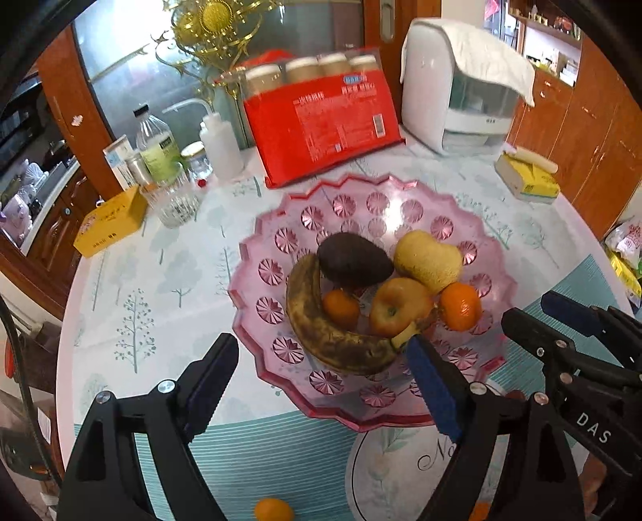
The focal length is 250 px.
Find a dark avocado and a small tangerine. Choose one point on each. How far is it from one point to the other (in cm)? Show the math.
Dark avocado: at (353, 261), depth ≈ 24.1 cm
Small tangerine: at (341, 309), depth ≈ 22.7 cm
Gap across the image ≈ 4.7 cm
Depth gap = 24.1 - 22.7 = 1.4 cm
Total distance = sqrt(gap across the image^2 + depth gap^2) = sqrt(4.7^2 + 1.4^2) = 4.9 cm
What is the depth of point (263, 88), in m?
0.28
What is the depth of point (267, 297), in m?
0.23
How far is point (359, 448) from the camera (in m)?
0.19
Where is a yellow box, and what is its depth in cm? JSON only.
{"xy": [110, 223], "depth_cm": 33.7}
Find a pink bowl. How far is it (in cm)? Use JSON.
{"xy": [257, 277], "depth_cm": 23.3}
